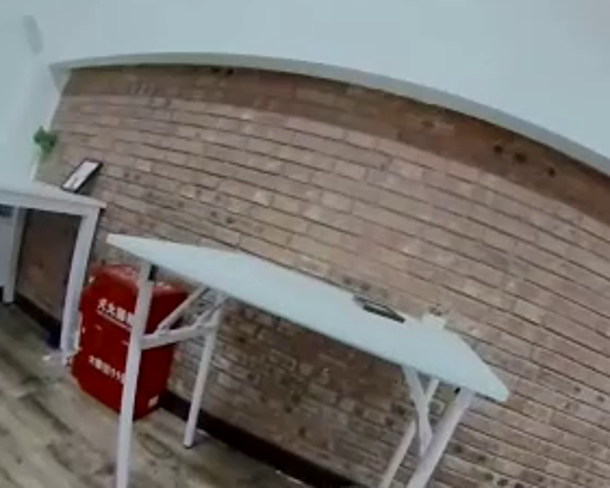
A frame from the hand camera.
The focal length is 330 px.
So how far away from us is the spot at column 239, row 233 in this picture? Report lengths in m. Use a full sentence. Along the camera's viewing axis, the spot at column 239, row 233 is 1.229 metres out.
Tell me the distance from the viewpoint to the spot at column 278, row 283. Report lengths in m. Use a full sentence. The distance between the lens and the spot at column 278, row 283 is 0.750 metres.
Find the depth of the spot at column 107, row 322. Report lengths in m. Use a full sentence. Seen from the camera, the spot at column 107, row 322 lies at a depth of 1.151 metres.
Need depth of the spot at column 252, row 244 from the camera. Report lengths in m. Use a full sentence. Along the camera's viewing axis, the spot at column 252, row 244 is 1.206 metres out.
